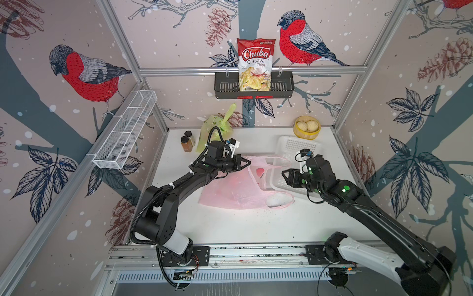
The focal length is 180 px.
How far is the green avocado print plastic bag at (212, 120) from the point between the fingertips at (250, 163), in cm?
32.8
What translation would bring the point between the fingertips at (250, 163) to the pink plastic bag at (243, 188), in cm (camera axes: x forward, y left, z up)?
3.4, 3.4, -12.4
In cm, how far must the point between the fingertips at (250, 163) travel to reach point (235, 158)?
10.9
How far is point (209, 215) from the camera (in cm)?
86.3
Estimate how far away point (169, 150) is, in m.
1.12
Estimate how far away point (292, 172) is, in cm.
66.5
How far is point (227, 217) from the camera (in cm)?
86.2
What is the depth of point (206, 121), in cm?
103.4
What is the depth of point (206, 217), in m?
0.86
